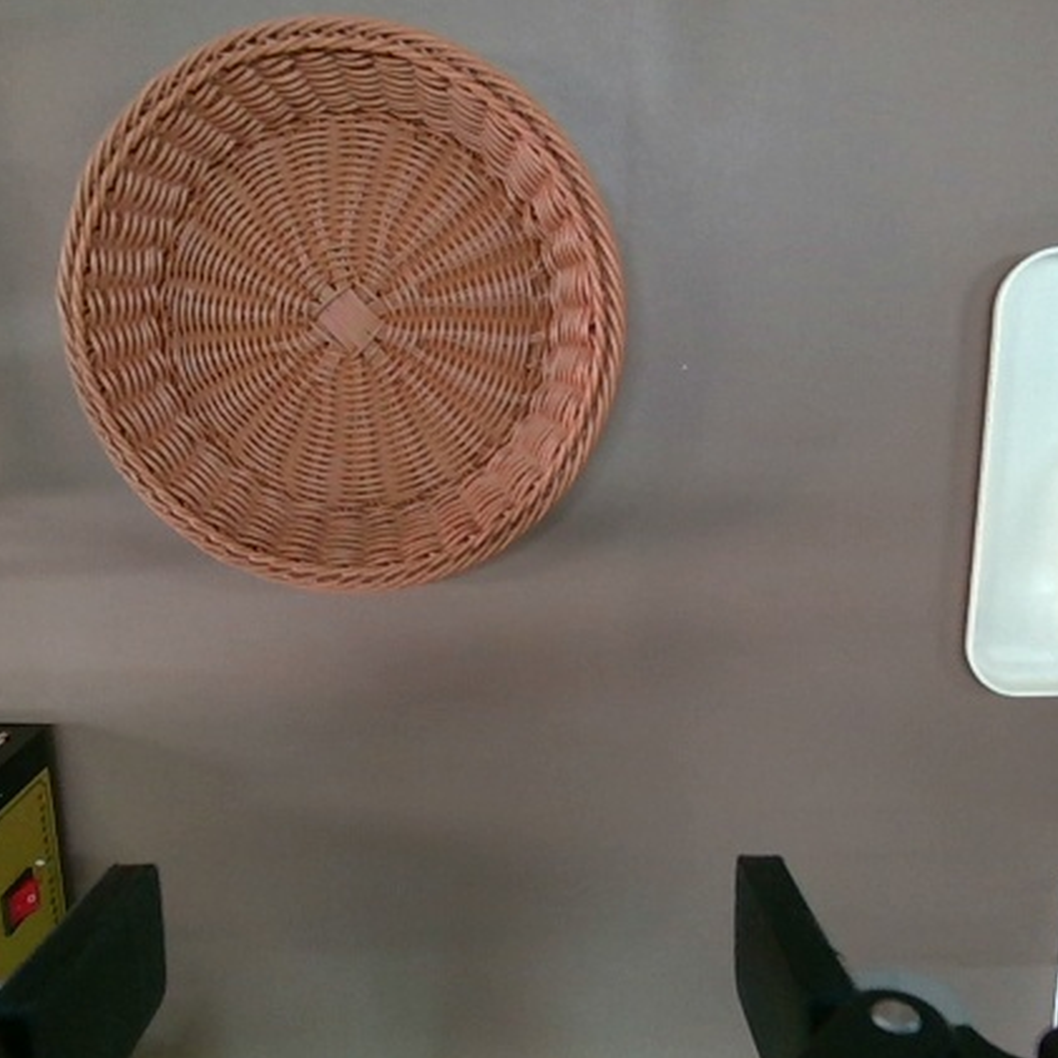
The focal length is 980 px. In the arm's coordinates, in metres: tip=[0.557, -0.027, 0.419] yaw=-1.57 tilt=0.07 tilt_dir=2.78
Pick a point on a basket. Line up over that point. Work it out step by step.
Basket: pixel (343, 290)
Where the gripper would land: (506, 448)
Gap right in the picture ~ -0.091 m
Gap up in the picture ~ 0.089 m
Picture right, in the arm's axes = (cos(yaw), sin(yaw)) = (cos(-1.57), sin(-1.57)) = (0.001, -1.000)
Picture up, in the arm's axes = (-sin(yaw), cos(yaw)) = (1.000, 0.001)
Move = gap right * picture right + gap up * picture up = -0.091 * (0.001, -1.000) + 0.089 * (1.000, 0.001) = (0.089, 0.091) m
Goal = tip + move = (0.557, -0.027) + (0.089, 0.091) = (0.646, 0.064) m
Length of the move = sqrt(0.089**2 + 0.091**2) = 0.127 m
Lined up before moving (within 0.02 m)? 0.127 >= 0.02, so no
